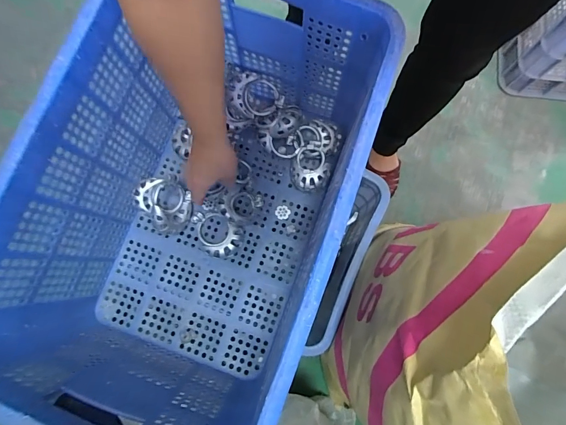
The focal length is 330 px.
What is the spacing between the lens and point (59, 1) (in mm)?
1093

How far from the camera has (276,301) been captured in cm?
58.0

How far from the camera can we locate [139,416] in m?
0.366

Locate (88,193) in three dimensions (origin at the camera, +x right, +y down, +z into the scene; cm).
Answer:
(-27.6, -2.7, 46.8)

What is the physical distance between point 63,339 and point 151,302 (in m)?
0.145

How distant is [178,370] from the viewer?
513 mm

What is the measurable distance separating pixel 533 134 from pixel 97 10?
3.619 ft

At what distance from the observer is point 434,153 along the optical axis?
0.931 metres

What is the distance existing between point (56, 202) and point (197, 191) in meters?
0.178

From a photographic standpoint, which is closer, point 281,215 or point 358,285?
point 358,285

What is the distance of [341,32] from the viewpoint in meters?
0.411

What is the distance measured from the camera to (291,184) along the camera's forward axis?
24.36 inches

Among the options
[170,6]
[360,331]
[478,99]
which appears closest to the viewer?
[170,6]

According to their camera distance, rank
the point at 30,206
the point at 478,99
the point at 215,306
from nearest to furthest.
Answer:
1. the point at 30,206
2. the point at 215,306
3. the point at 478,99

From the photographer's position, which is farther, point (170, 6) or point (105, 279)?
point (105, 279)

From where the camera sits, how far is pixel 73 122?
1.306 feet

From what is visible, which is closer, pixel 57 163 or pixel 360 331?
pixel 57 163

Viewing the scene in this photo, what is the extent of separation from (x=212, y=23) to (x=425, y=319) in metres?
0.346

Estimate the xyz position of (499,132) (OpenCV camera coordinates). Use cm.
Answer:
(62.0, -23.0, 94.6)

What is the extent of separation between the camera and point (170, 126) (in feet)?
2.032

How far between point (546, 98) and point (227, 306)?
108.4 centimetres

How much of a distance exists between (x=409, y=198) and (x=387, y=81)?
24.19 inches

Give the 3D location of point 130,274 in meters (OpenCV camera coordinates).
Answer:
(-0.278, 0.113, 0.600)
